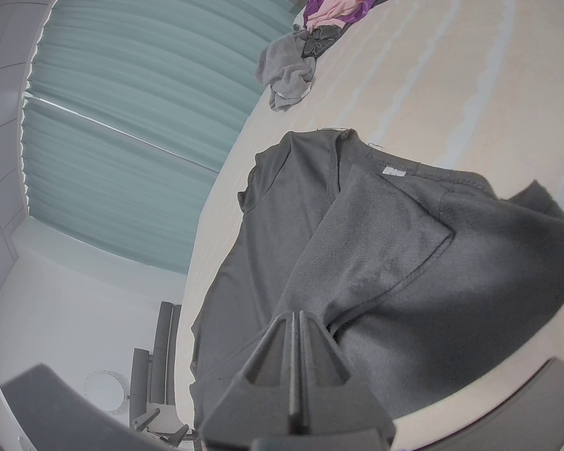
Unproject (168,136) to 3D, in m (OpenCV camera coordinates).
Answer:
(-1.011, -0.767, 1.386)

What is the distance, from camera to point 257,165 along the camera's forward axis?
40.8 centimetres

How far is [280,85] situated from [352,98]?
0.22 meters

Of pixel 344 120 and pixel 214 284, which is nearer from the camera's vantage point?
pixel 344 120

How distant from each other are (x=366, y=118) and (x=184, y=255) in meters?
2.64

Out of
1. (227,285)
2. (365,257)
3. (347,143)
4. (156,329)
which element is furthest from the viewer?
(156,329)

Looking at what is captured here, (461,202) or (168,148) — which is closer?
(461,202)

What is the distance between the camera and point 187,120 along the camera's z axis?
1.34m

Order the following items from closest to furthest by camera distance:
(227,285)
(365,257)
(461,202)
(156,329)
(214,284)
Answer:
(461,202)
(365,257)
(227,285)
(214,284)
(156,329)

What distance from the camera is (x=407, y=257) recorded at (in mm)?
87

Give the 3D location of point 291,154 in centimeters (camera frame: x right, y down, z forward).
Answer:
(1.4, -10.6, 26.5)

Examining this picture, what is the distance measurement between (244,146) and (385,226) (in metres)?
0.76

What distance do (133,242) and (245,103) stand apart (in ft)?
6.87

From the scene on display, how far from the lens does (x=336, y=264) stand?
12.4 centimetres

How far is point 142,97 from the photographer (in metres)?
1.12

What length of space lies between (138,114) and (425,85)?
191.7 centimetres

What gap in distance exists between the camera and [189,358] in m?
0.49

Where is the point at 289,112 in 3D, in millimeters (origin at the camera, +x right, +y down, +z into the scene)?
(15, -259, 381)

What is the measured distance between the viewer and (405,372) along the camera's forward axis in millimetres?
67

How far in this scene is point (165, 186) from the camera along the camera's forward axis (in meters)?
1.68

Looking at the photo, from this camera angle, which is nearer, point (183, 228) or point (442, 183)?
point (442, 183)

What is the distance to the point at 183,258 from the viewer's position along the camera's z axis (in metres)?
2.36

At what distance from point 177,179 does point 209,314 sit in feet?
5.50
